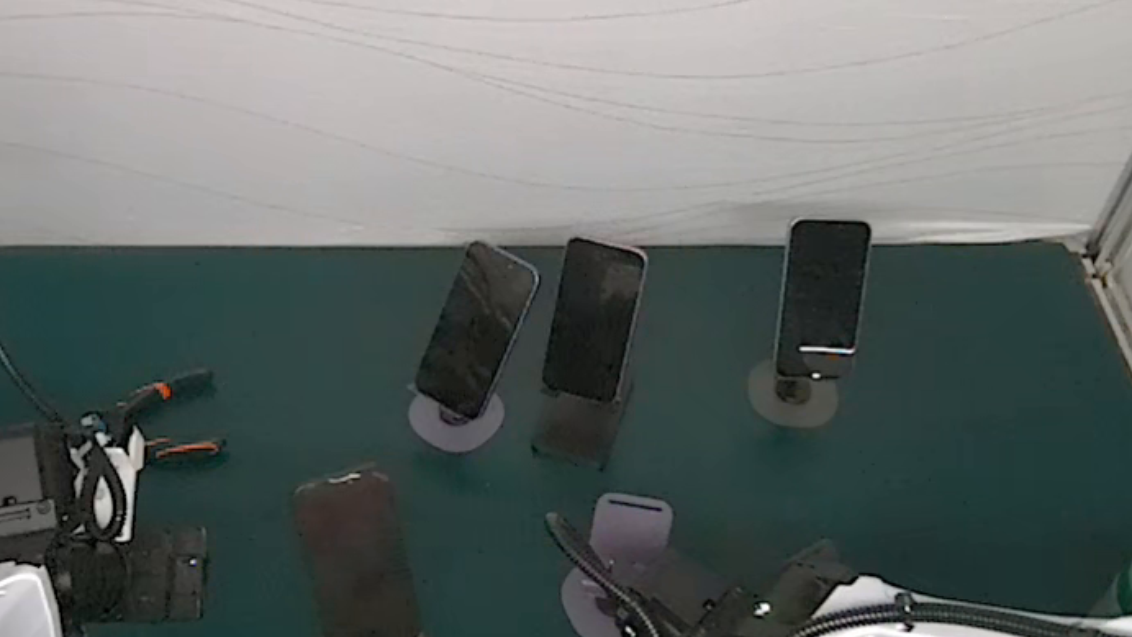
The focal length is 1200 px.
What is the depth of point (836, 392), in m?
1.135
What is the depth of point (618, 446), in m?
1.101
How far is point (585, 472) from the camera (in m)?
1.112
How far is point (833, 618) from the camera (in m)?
0.610
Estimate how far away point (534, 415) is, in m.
1.105
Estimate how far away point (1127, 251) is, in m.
1.264
